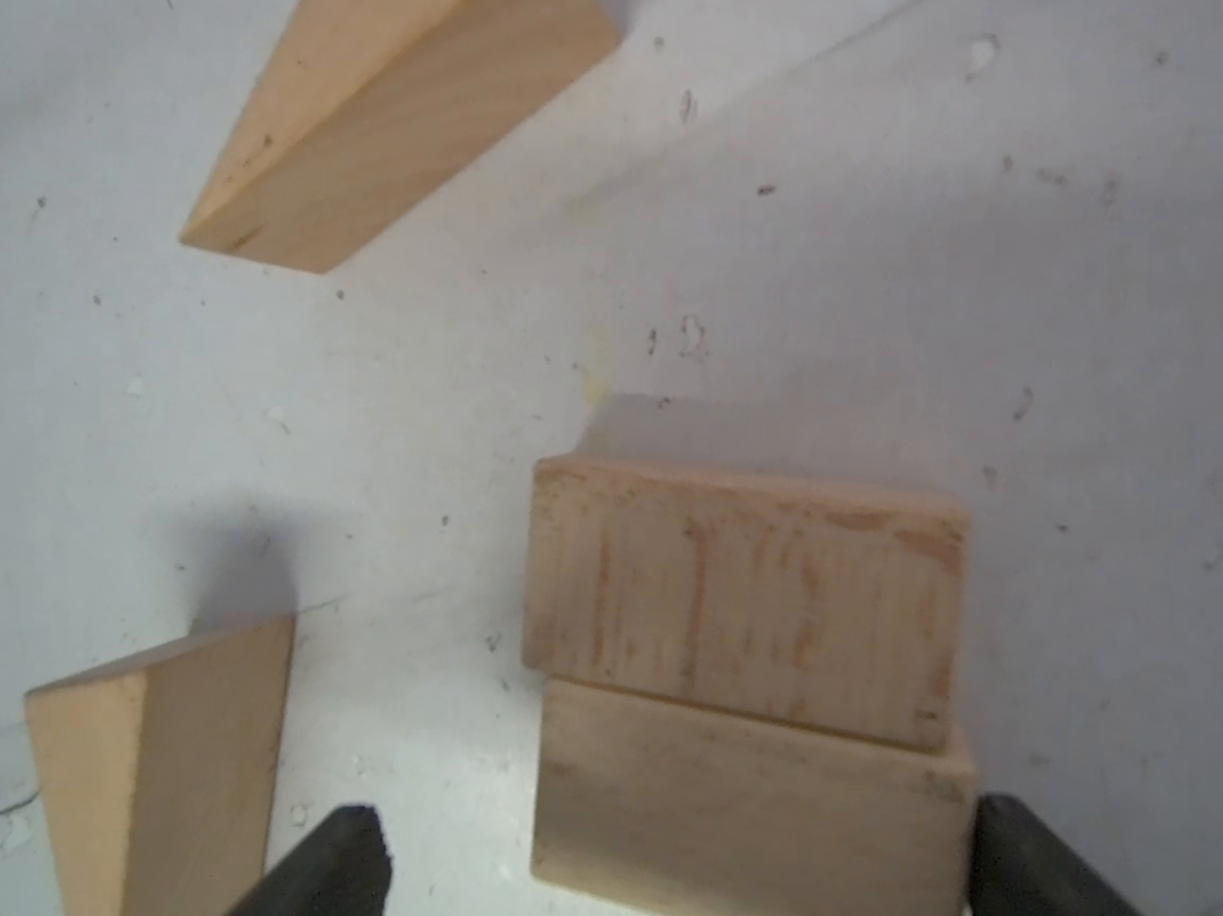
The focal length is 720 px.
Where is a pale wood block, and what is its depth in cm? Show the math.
Position in the image: (781, 834)
Endpoints: (536, 808), (967, 864)
Size in pixels = √((967 - 536)² + (864 - 808)²) = 435 px
True size ≈ 6.0 cm
Depth = focal length · true size / size in pixels = 720 · 6.0 / 435 = 9.9 cm
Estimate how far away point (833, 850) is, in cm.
9.6
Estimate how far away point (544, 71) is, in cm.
10.9
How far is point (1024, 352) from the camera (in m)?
0.100
